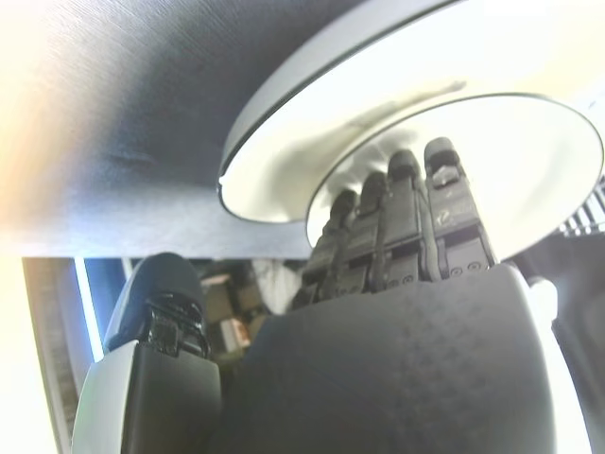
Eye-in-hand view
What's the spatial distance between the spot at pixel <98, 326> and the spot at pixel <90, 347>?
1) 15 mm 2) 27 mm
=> 2) 27 mm
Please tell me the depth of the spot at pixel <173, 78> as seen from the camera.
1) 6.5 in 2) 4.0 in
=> 2) 4.0 in
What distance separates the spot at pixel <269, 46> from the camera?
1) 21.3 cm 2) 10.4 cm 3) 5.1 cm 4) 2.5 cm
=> 2) 10.4 cm
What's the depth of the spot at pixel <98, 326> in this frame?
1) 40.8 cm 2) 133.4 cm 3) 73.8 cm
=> 1) 40.8 cm
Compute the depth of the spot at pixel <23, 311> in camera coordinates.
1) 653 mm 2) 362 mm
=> 2) 362 mm
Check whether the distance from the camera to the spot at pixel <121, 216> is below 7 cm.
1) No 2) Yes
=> 1) No
